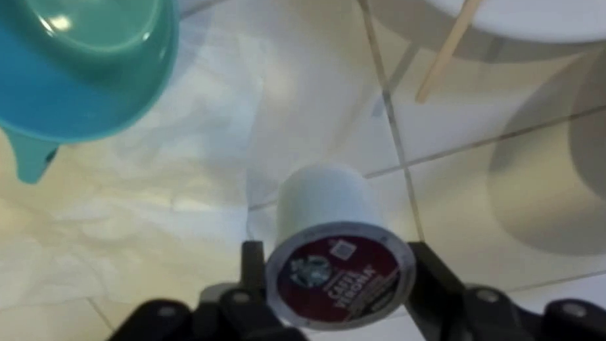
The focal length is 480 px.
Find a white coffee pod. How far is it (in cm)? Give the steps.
Position in the image: (341, 264)
Edges: (277, 238), (414, 262)
Span in pixels = √((414 - 277)² + (262 - 238)²) = 139 px
True span ≈ 4.3 cm
Depth = focal length × true span / span in pixels = 480 × 4.3 / 139 = 14.8 cm
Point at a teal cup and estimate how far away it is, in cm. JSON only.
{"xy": [52, 49], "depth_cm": 22.0}
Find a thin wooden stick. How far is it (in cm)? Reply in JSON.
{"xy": [466, 16], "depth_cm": 18.7}
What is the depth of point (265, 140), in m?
0.256
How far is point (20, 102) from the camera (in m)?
0.192
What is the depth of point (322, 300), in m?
0.157
